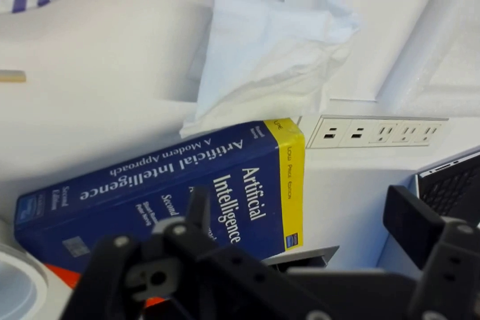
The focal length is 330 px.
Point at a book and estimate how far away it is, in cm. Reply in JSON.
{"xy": [166, 182], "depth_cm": 26.1}
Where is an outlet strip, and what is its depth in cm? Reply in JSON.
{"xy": [368, 132], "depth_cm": 37.0}
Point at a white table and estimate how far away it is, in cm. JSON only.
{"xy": [103, 66], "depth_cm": 22.6}
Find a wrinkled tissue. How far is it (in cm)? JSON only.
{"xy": [268, 62], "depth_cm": 26.8}
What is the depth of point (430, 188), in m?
0.495
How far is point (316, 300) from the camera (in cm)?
7.4
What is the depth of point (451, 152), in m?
0.467
